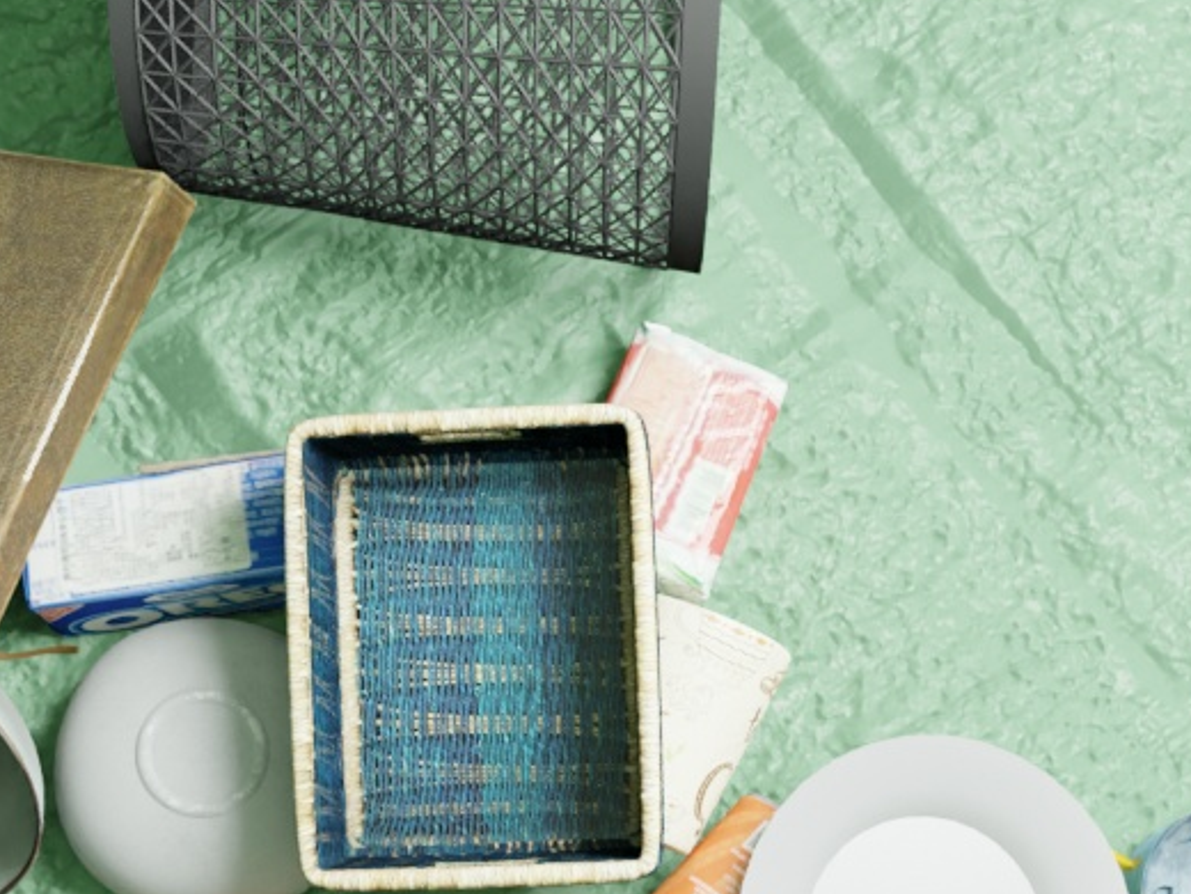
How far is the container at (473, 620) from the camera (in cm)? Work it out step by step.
Edge pixels: (473, 408), (473, 888)
Real size ≈ 19.4 cm
Size in pixels = 888 - 408 = 480 px
Focal length ≈ 2100 px
Distance = focal length × real size / size in pixels = 2100 × 19.4 / 480 = 84.9 cm
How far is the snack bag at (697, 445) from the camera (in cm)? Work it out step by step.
Edge pixels: (752, 364), (665, 592)
Real size ≈ 11.2 cm
Size in pixels = √((752 - 665)² + (592 - 364)²) = 244 px
Distance = focal length × real size / size in pixels = 2100 × 11.2 / 244 = 96.4 cm
